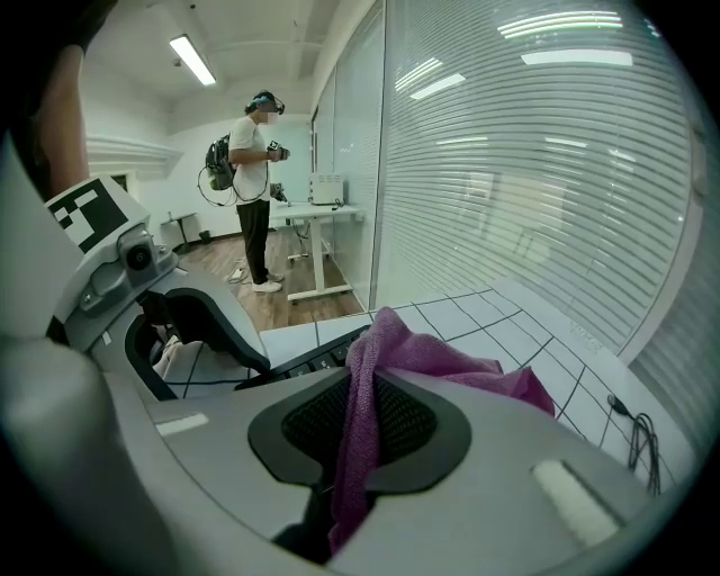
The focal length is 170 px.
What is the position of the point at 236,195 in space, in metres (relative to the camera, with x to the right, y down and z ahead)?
(-0.966, -0.690, 1.061)

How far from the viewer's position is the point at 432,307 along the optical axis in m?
0.232

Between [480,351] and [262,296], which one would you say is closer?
[480,351]

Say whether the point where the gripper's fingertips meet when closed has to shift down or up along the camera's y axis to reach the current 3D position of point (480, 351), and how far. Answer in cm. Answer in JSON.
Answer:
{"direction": "down", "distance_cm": 2.5}

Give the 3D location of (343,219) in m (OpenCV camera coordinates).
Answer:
(-0.166, -0.615, 1.575)

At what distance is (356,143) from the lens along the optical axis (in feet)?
3.432

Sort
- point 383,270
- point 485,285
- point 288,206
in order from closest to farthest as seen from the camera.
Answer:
point 485,285 → point 383,270 → point 288,206

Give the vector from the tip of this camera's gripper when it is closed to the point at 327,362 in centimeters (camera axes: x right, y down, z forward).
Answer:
(-1.9, 1.0, 1.9)

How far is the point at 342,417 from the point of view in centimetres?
8.7

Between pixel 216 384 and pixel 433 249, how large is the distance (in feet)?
2.250

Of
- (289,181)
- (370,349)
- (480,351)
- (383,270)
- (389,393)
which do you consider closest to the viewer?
(389,393)

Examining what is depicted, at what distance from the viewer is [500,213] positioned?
352 millimetres

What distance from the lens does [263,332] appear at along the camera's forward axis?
176 millimetres

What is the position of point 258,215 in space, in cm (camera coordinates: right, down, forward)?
(-82.2, -54.7, 118.8)

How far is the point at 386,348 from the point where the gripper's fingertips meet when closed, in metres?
0.026

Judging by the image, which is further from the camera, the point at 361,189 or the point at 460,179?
the point at 361,189

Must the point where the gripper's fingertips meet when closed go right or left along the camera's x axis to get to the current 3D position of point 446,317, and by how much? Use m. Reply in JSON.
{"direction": "right", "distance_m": 0.122}

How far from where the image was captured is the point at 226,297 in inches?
4.47

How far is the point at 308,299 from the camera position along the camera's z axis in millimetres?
1512

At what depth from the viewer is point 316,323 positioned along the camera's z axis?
195 millimetres

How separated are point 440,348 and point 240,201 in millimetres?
1559

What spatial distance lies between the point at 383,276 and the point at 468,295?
31.92 inches

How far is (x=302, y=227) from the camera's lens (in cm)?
206.0

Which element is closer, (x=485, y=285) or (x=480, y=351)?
(x=480, y=351)

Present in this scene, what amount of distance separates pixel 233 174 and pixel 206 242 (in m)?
3.052

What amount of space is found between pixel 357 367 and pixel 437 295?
204 mm

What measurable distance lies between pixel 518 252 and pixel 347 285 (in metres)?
1.426
